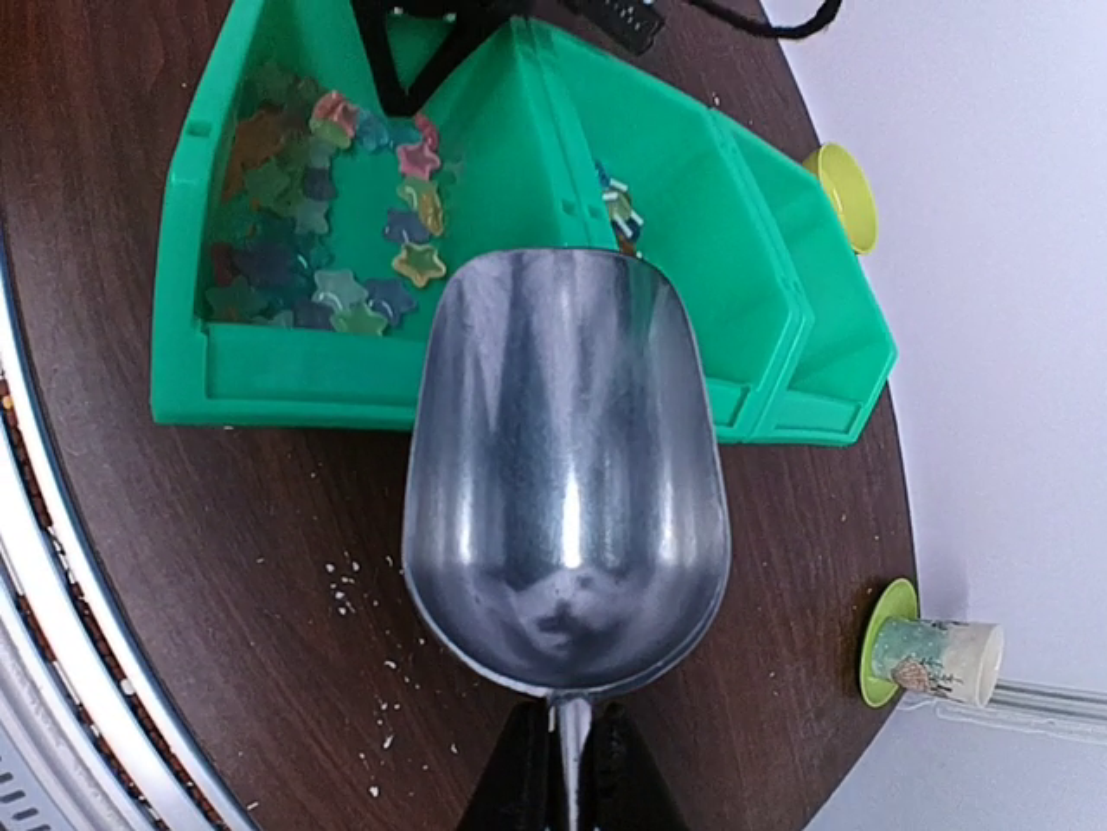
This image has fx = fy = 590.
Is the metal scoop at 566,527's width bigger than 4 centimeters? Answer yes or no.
yes
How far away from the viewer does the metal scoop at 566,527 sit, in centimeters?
9.3 centimeters
